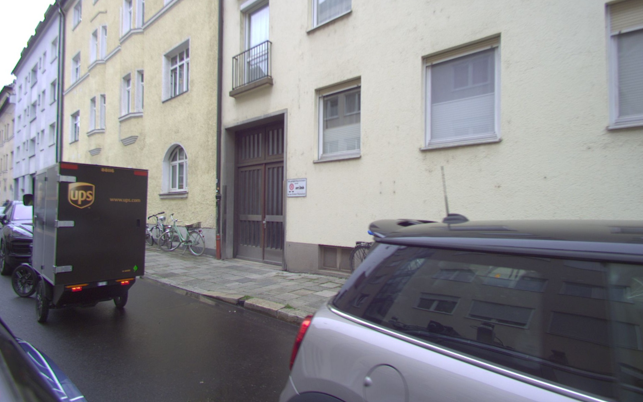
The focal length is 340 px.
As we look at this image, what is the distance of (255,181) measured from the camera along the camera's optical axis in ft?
29.5

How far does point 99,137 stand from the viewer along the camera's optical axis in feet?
52.8

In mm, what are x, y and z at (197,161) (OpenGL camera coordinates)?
(-3758, 1175, -10264)

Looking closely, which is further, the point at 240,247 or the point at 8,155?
the point at 8,155

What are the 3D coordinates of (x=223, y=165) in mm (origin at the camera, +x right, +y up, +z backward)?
(-2715, 969, -9373)

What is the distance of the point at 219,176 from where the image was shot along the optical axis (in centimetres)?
942

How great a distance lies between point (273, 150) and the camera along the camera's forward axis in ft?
28.5

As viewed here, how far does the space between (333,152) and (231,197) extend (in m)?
3.77

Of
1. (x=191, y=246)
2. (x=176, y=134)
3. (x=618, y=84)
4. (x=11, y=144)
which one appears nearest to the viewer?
(x=618, y=84)

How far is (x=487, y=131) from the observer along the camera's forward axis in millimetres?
5131

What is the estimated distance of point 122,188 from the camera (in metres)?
4.25

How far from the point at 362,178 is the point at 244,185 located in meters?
4.30

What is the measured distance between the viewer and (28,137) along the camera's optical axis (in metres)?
27.5

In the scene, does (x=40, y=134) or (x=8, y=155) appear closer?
(x=40, y=134)

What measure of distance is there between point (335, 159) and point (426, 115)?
74.8 inches

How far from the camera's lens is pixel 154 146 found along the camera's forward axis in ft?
40.2

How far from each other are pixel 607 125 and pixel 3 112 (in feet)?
159

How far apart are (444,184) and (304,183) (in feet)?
9.87

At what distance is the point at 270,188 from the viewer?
28.9 ft

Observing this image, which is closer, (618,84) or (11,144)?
(618,84)

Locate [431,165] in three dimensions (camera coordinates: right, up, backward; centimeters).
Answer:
(179, 56, -554)

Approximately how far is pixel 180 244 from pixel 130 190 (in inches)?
238

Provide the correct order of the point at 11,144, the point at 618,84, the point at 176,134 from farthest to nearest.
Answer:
1. the point at 11,144
2. the point at 176,134
3. the point at 618,84
